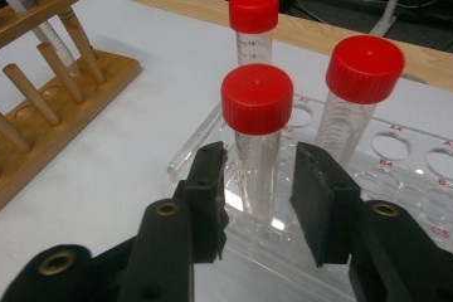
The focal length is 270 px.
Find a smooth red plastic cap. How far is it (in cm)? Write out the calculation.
Location: (253, 14)
Edge pixels: (229, 16), (277, 16)
Size in pixels = 277 - 229 = 48 px
Real size ≈ 2.0 cm
Depth = focal length · real size / size in pixels = 270 · 2.0 / 48 = 11.2 cm
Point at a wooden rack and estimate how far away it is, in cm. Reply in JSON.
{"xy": [11, 151], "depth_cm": 22.0}
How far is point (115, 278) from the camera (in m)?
0.06
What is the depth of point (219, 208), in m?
0.08
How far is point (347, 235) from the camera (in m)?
0.07
